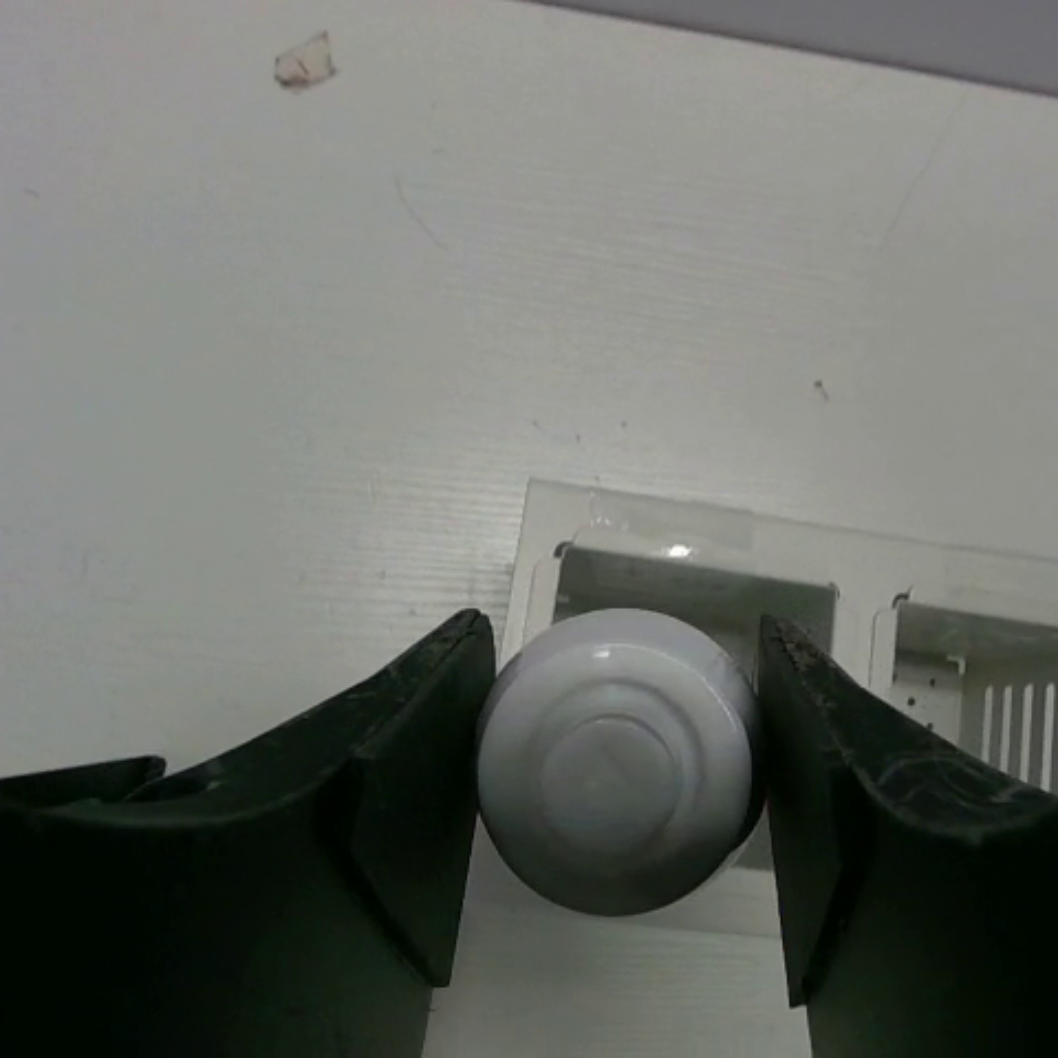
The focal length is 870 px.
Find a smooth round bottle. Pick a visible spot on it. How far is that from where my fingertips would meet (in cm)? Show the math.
Where the fingertips would meet: at (626, 635), depth ≈ 14.9 cm
Smooth round bottle: at (620, 761), depth ≈ 11.6 cm
Ahead = object depth - fingertip depth = 11.6 - 14.9 = -3.3 cm
Right of the fingertips ≈ 0.0 cm
Down from the fingertips ≈ 1.3 cm
Straight-line distance = √(ahead² + right² + down²) = √((-3.3)² + 0.0² + 1.3²) = 3.5 cm
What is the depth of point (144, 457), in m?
0.34
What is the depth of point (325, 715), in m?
0.10
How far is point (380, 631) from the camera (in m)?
0.34
